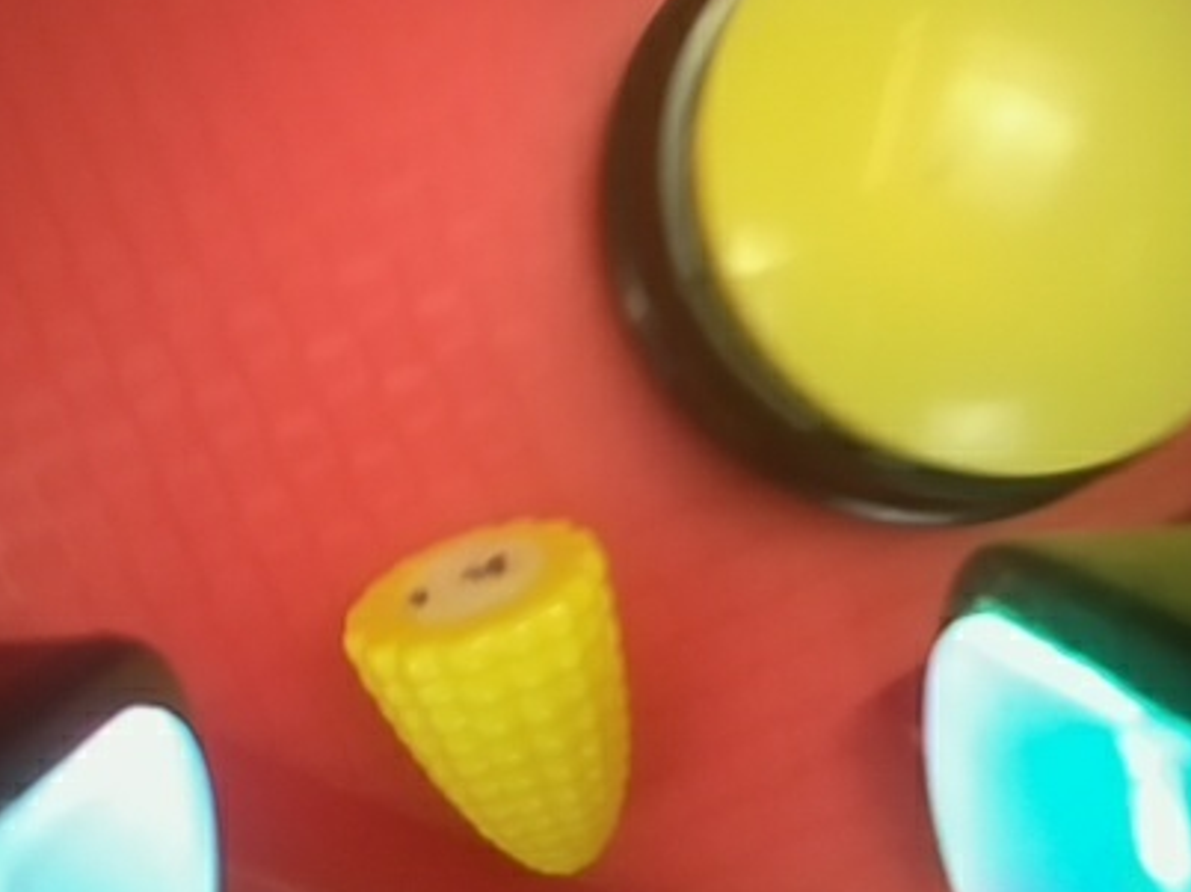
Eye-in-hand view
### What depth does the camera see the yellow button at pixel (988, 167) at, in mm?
105 millimeters

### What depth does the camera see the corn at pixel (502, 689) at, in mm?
107 millimeters

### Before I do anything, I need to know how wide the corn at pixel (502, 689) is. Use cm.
2.8 centimeters

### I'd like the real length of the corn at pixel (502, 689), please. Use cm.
4.1 centimeters

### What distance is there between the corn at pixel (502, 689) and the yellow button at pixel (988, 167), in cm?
7.8 centimeters

